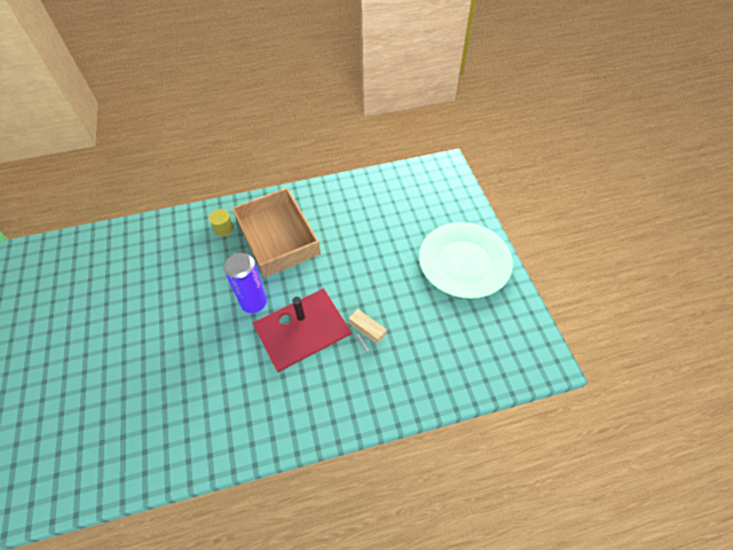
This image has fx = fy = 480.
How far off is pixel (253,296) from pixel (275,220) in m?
Approx. 0.236 meters.
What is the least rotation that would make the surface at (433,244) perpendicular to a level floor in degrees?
Approx. 70 degrees.
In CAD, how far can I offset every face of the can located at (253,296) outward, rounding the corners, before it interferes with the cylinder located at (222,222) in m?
Approx. 0.161 meters.
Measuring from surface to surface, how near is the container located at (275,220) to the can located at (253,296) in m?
Approx. 0.033 meters.
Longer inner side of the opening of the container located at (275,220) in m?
Approx. 0.163 meters.
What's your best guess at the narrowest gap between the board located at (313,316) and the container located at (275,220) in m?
Approx. 0.084 meters.
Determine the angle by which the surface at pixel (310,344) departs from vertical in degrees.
Approx. 89 degrees.
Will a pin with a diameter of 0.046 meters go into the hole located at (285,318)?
No.
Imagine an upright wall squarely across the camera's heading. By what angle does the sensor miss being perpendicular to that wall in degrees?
Approx. 34 degrees.
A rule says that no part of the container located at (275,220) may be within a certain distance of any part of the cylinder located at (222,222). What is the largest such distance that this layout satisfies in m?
Approx. 0.011 meters.
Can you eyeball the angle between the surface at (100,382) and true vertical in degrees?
Approx. 90 degrees.
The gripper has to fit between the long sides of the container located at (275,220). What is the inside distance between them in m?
Approx. 0.120 meters.
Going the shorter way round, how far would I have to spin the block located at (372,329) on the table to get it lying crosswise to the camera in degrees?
Approx. 39 degrees.
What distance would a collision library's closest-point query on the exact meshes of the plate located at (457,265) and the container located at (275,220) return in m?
Approx. 0.205 meters.
